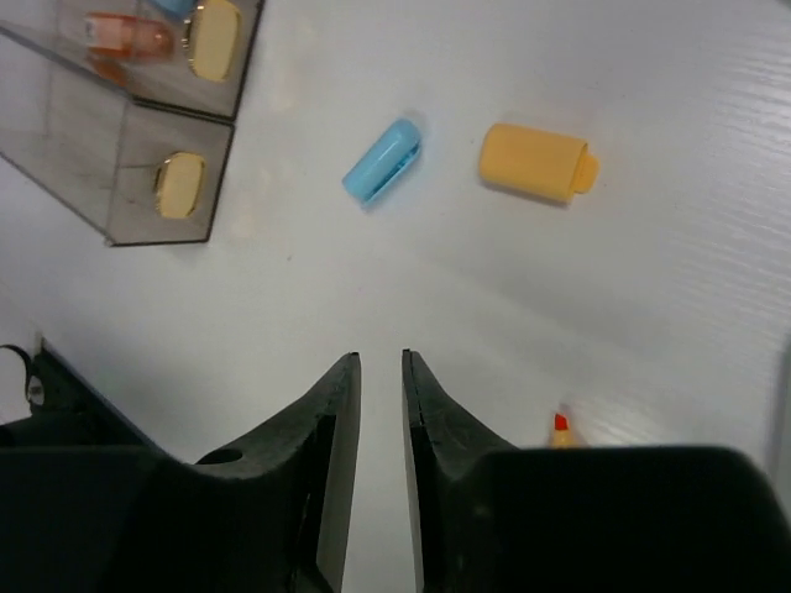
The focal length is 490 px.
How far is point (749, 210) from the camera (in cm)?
16.9
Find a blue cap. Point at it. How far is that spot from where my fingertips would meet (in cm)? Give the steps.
Where the fingertips would meet: at (380, 363), depth ≈ 14.9 cm
Blue cap: at (386, 161), depth ≈ 22.2 cm
Ahead = object depth − fingertip depth = 22.2 − 14.9 = 7.3 cm
Right of the fingertips ≈ 0.0 cm
Down from the fingertips ≈ -8.2 cm
Total distance = √(ahead² + right² + down²) = √(7.3² + 0.0² + (-8.2)²) = 11.0 cm
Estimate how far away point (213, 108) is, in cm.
27.6
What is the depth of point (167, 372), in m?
0.355
